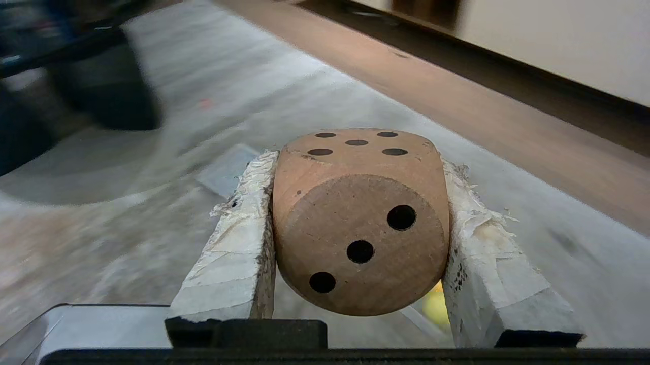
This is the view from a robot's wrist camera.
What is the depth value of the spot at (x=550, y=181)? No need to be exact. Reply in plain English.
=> That's 92cm.
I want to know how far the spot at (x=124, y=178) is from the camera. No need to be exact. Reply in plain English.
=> Maybe 102cm.
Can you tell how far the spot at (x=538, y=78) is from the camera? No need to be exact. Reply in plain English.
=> That's 126cm.
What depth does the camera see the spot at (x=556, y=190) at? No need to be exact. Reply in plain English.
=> The spot at (x=556, y=190) sits about 90cm away.
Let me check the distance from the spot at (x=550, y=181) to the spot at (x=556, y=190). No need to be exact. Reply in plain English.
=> approx 4cm
